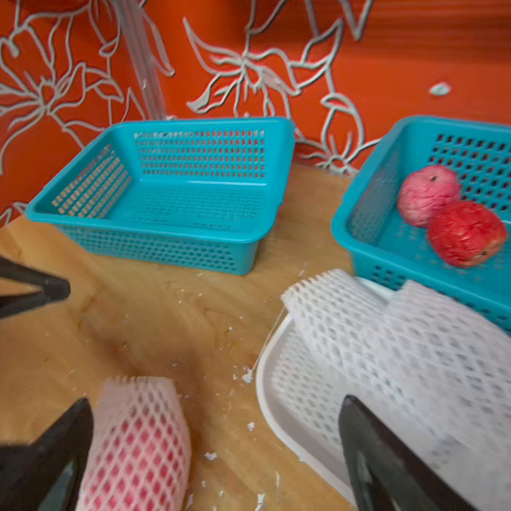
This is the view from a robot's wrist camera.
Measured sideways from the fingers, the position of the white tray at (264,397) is 3.6 cm right.
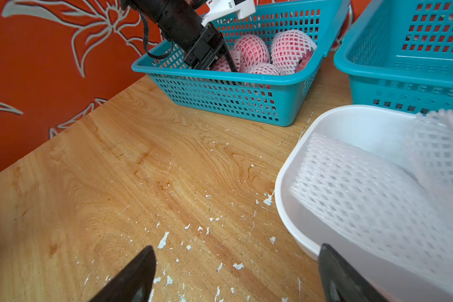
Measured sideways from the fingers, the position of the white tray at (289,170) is 4.9 cm right.
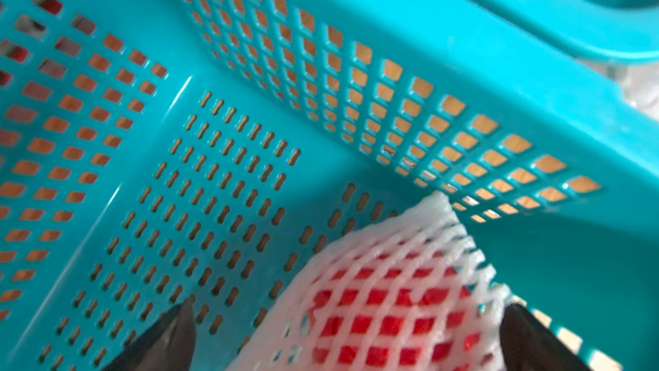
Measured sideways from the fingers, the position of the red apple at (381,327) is 1.1 cm right.
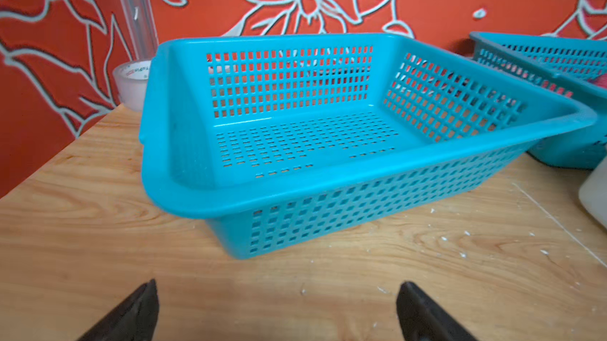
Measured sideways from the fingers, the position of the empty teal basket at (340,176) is 3.2 cm right.
